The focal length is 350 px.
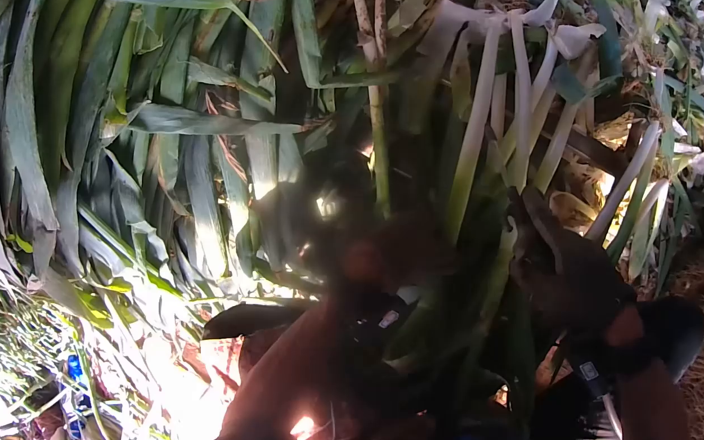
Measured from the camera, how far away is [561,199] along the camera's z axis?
2.132ft

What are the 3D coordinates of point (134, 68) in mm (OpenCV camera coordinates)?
(-248, -158, 300)

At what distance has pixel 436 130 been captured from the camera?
522mm

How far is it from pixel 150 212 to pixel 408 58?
457 millimetres

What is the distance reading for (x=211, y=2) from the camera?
28.1 centimetres

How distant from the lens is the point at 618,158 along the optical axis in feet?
1.453

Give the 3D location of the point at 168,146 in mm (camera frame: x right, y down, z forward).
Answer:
(-215, -79, 351)

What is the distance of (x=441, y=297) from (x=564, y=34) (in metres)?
0.437

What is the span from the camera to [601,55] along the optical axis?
0.423 metres

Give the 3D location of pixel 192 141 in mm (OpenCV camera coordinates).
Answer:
(-211, -97, 409)

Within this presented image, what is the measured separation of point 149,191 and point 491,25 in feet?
1.797

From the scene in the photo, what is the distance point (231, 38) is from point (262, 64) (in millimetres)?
62

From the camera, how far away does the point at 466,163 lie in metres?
0.414

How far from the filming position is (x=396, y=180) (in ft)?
1.764

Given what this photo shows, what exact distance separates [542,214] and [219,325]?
1.284 feet

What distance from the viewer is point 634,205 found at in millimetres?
409

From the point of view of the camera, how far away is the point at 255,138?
42.2 cm

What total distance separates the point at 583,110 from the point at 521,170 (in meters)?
0.238
